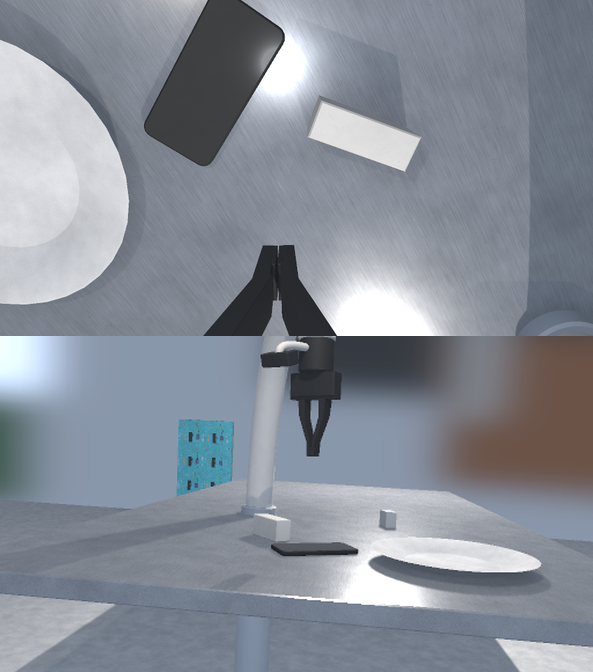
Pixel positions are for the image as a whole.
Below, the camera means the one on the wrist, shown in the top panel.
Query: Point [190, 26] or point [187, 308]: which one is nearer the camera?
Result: Pretty sure it's point [190, 26].
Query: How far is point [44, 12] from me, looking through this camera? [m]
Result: 0.286 m, roughly.
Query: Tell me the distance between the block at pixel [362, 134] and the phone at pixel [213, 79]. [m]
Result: Estimated: 0.134 m.
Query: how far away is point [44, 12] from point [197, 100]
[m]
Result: It's about 0.144 m.
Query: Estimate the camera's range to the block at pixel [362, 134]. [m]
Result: The depth is 0.273 m.
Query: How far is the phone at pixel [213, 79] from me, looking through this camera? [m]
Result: It's roughly 0.293 m from the lens.
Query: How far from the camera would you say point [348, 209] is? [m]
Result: It's about 0.338 m away.
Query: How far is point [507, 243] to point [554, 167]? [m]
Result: ~0.086 m
